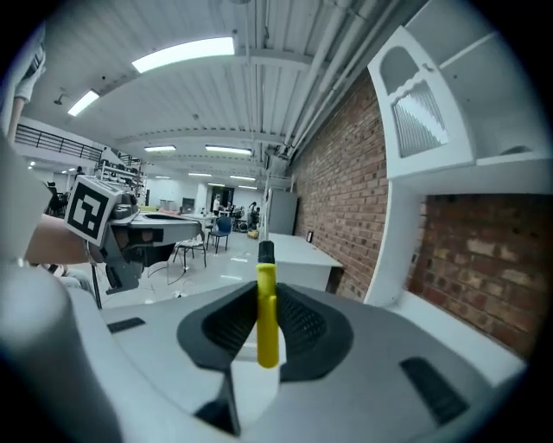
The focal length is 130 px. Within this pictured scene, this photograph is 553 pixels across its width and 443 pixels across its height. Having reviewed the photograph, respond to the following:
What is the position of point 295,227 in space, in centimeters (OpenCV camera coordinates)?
(50.0, 12.9, 259.2)

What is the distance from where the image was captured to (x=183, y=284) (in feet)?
4.79

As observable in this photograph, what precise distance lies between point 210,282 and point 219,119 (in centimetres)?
307.2

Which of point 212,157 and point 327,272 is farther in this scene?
point 212,157

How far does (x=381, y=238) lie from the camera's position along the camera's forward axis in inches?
26.54

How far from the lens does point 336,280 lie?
106.1 centimetres

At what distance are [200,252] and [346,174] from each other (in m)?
2.96

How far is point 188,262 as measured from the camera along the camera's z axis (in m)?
2.06

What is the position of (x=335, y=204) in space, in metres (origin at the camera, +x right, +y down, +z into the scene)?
(0.668, -0.167, 1.264)

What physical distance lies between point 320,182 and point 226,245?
2625mm

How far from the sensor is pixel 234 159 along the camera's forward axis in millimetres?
4223

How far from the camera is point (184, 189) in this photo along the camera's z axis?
436.6 cm

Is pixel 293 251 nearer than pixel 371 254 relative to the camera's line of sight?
No

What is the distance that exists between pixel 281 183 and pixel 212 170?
2.78 meters

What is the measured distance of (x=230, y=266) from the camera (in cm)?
227.9

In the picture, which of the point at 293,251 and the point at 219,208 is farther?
the point at 219,208

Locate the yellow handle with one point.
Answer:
(266, 319)

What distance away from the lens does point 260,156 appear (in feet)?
13.06
